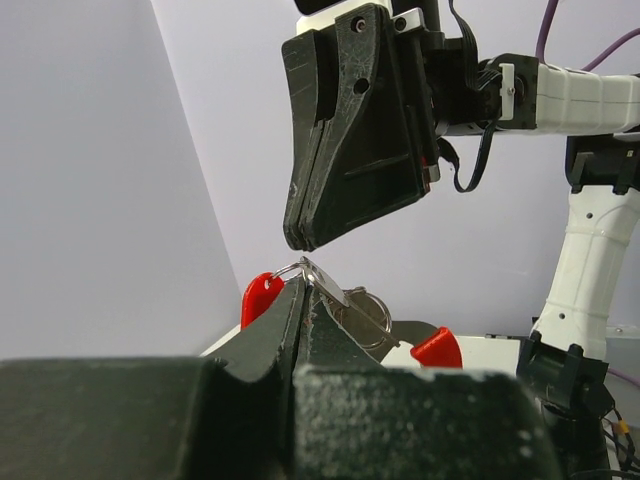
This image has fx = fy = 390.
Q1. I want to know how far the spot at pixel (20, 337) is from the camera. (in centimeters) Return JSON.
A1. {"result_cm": 66.6}

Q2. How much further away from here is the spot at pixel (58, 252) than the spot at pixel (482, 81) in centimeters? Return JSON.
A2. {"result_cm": 44.6}

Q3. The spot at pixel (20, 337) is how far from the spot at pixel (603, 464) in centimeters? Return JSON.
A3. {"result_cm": 87.8}

